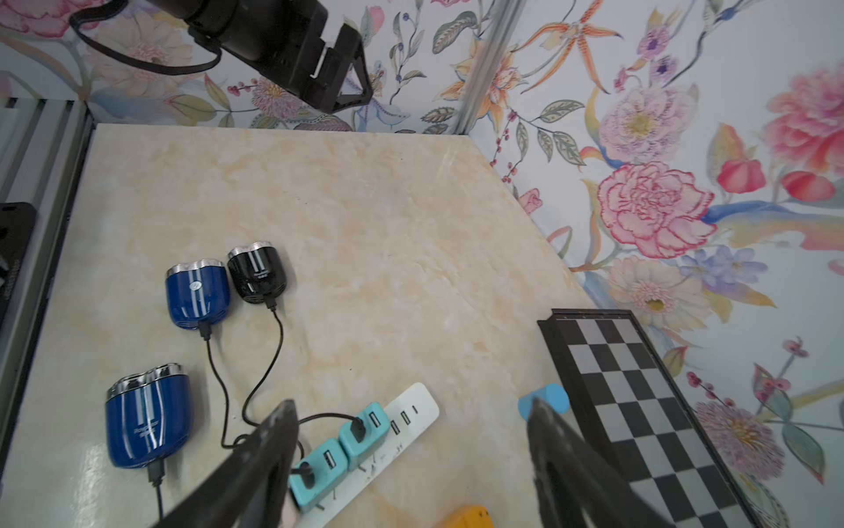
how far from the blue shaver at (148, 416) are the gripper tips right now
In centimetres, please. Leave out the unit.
27.4

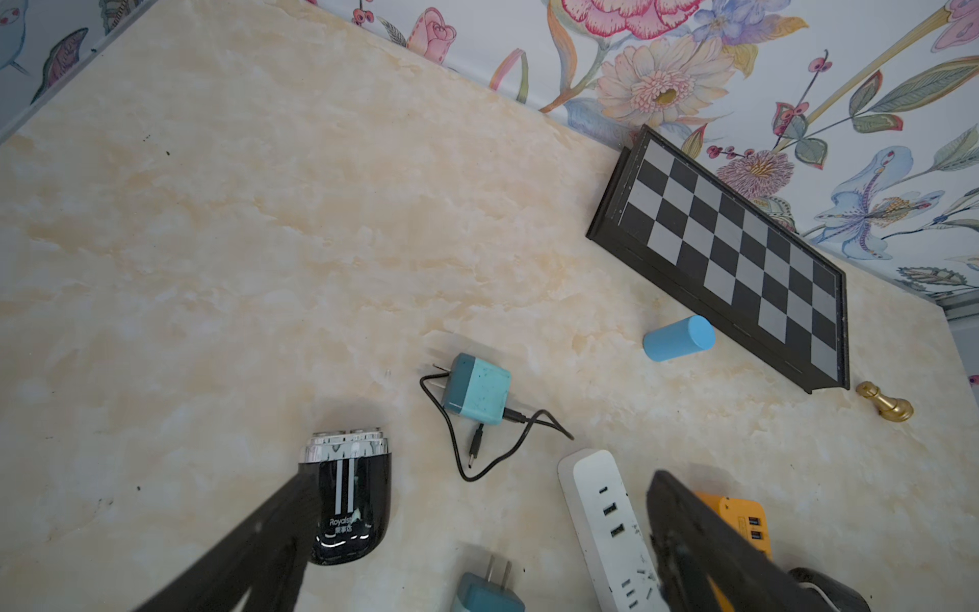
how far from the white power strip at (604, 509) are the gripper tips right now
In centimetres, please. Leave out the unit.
20.9

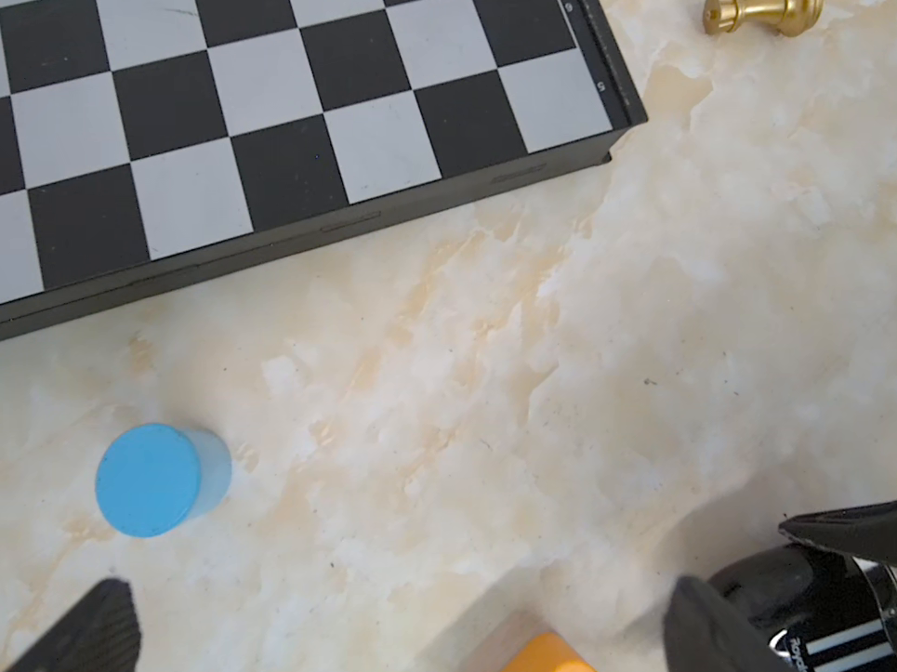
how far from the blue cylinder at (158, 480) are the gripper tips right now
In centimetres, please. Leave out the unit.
11.1

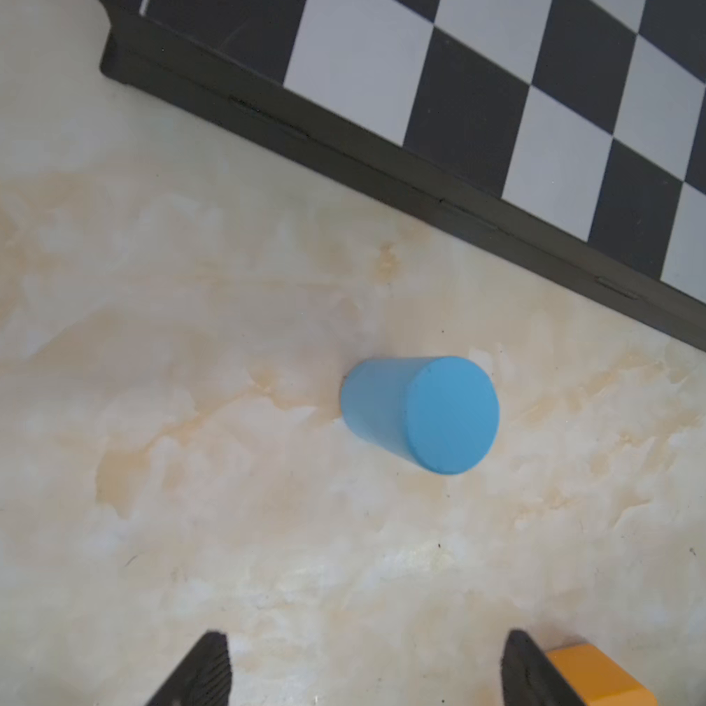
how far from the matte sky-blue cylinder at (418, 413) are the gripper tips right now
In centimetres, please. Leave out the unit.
5.4

